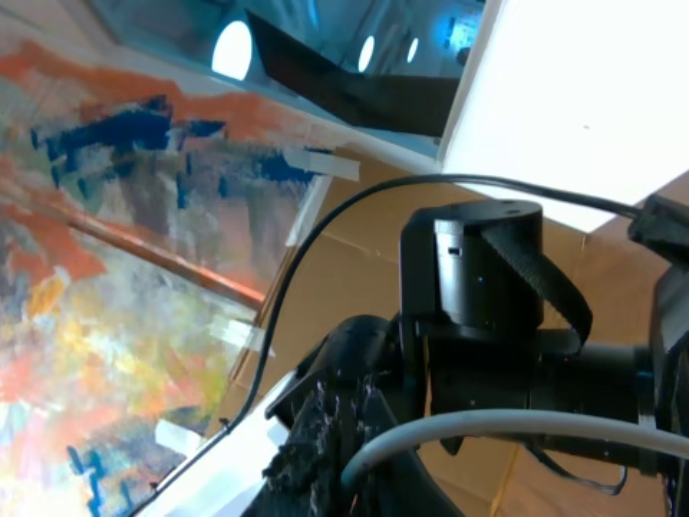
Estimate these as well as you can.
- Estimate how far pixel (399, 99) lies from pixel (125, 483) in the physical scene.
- The distance is about 99.0cm.
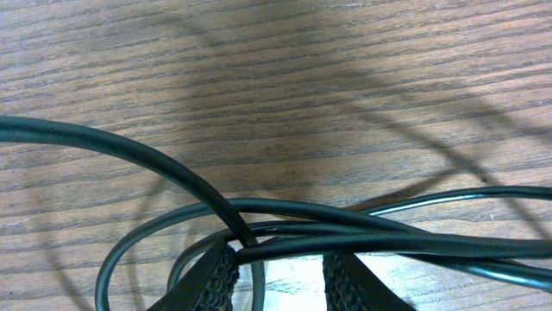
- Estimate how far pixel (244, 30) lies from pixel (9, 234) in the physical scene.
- The distance is about 15.0cm.
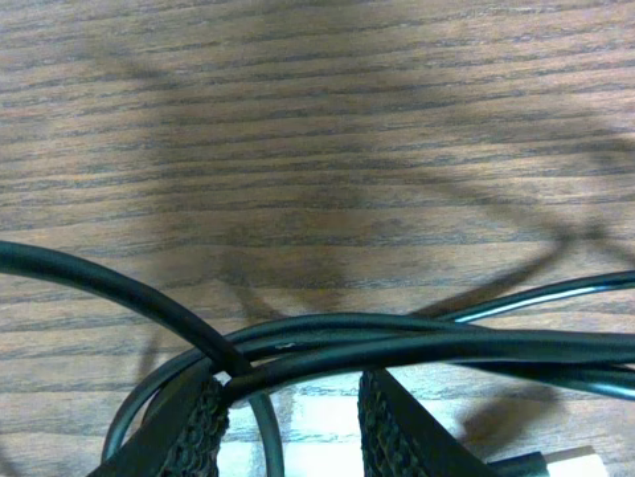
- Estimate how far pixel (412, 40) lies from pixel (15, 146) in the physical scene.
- The distance is about 12.5cm.
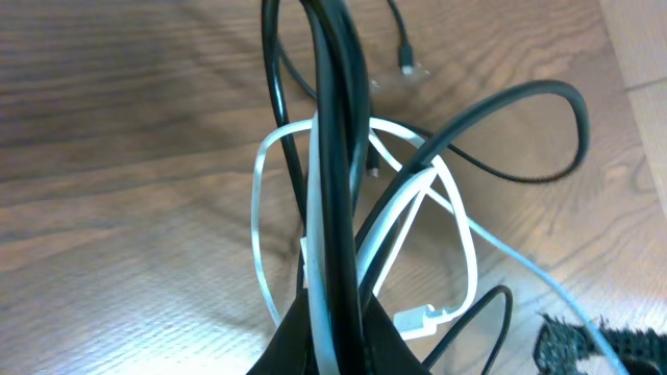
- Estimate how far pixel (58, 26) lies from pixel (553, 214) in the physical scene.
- The distance is about 49.0cm.
